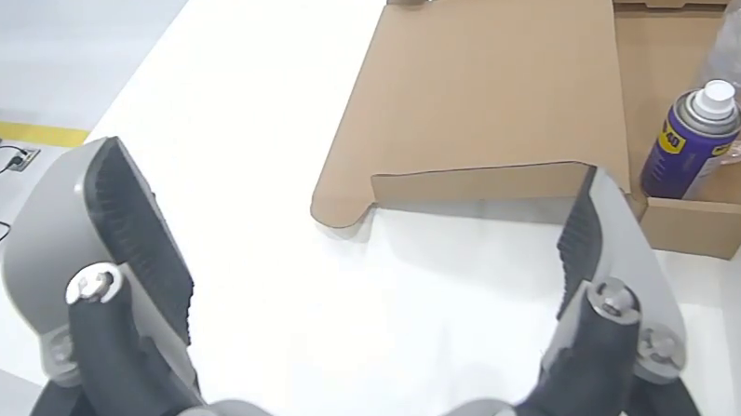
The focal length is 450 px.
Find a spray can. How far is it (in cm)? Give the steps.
Location: (704, 119)
Edge pixels: (663, 123), (718, 158)
Size in the image = √((718 − 663)² + (158 − 123)²) = 65 px
True size ≈ 4.2 cm
Depth = focal length × true size ÷ size in the image = 450 × 4.2 ÷ 65 = 29.1 cm
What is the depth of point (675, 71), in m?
0.434
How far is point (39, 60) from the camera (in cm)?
238.6
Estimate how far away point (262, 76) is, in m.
0.573
